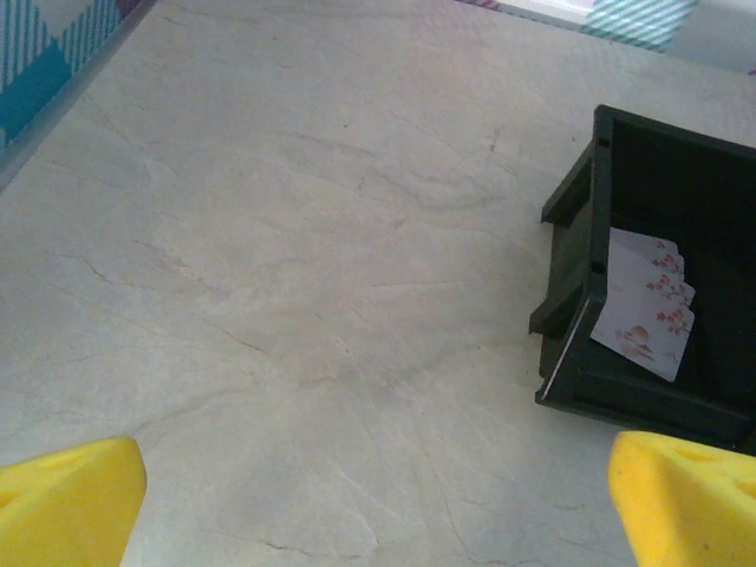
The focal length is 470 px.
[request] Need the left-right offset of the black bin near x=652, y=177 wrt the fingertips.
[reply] right by 18.6 centimetres
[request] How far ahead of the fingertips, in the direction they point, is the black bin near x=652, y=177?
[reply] approximately 23.7 centimetres
